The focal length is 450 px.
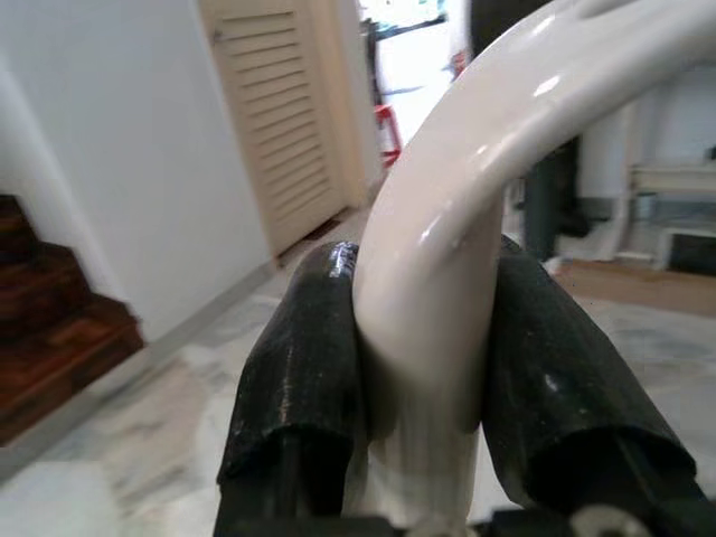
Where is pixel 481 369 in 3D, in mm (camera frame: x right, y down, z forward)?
(18, 16, 66)

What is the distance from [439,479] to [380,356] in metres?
0.031

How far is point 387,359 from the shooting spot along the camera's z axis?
0.063 metres

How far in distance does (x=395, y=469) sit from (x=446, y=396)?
21mm

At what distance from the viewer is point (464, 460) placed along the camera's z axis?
79mm

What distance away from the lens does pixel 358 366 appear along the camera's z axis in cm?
6.5

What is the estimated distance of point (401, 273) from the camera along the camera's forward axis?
57mm

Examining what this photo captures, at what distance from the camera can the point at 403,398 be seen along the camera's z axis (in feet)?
0.218

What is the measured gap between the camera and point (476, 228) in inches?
2.15

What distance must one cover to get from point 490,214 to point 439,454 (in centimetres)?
4.3

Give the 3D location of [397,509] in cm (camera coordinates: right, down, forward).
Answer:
(0.7, 4.7, 8.5)

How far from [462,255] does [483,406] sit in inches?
1.06

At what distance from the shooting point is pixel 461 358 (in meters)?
0.063

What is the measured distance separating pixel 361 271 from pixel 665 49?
51 millimetres

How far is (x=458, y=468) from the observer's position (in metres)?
0.079

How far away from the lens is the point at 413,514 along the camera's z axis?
0.086 meters

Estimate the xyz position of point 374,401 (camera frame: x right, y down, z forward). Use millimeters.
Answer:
(2, 21, 70)

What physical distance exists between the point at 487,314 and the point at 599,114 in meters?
0.033
